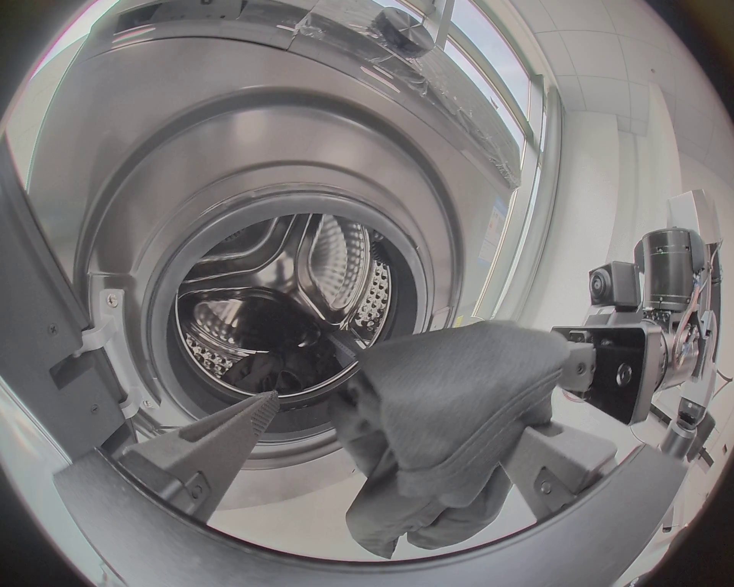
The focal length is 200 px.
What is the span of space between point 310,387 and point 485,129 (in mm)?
479

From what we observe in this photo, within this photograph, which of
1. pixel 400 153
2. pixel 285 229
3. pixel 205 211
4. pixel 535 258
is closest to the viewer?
pixel 205 211

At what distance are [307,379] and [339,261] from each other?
0.957 ft

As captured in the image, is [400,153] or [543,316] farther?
[543,316]

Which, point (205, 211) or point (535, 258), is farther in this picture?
point (535, 258)

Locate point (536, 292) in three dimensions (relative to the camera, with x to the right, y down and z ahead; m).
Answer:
(1.826, -0.004, 1.736)

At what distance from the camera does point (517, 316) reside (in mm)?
1710

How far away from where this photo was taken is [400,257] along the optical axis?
0.725 ft

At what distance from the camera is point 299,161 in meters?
0.13

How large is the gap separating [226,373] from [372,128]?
0.48 metres

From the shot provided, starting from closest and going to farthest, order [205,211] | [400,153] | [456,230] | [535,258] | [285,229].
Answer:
[205,211], [400,153], [456,230], [285,229], [535,258]

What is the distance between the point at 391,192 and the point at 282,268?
331 millimetres

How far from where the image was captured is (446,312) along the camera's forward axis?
0.30 m

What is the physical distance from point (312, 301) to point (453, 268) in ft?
1.19

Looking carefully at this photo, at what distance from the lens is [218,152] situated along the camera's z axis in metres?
0.10

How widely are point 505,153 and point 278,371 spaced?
56.4 cm

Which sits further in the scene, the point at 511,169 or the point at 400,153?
the point at 511,169

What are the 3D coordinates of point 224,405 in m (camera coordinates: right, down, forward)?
(-0.187, 0.148, 0.206)

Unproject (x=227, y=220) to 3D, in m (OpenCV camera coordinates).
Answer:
(-0.096, -0.050, 0.116)

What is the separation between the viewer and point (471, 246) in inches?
10.48

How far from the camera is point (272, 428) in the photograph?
23.0 cm

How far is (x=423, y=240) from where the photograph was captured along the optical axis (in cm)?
22.1

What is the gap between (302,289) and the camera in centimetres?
47.8
